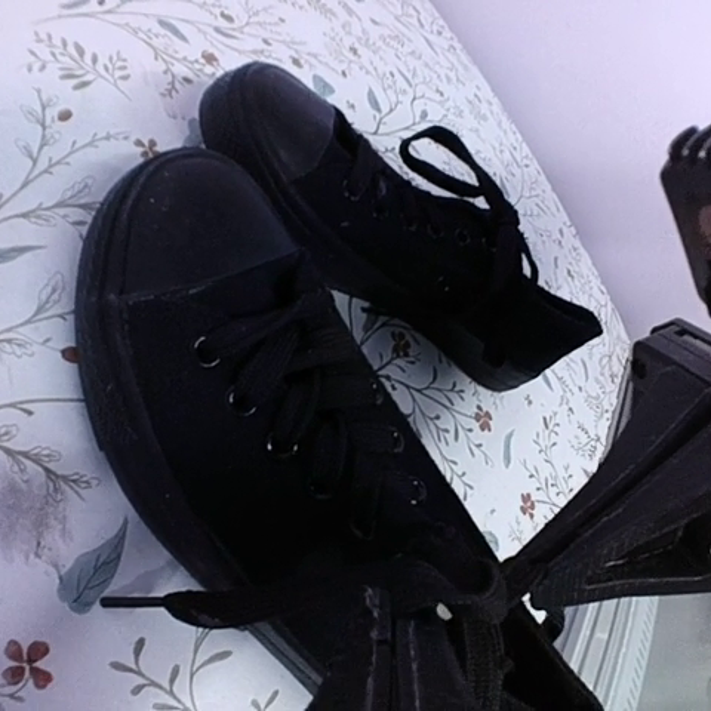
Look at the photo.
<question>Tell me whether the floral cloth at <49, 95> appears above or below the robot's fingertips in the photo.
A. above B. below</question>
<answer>A</answer>
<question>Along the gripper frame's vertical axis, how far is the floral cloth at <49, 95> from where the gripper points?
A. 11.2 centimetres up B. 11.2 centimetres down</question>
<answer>A</answer>
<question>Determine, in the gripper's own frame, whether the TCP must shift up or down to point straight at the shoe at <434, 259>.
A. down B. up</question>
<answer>B</answer>
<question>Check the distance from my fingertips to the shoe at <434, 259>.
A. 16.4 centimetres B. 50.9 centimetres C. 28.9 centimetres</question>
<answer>A</answer>
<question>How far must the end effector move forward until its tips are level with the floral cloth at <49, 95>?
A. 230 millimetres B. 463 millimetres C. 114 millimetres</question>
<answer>C</answer>
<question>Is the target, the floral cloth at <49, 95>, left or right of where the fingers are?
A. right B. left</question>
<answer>B</answer>
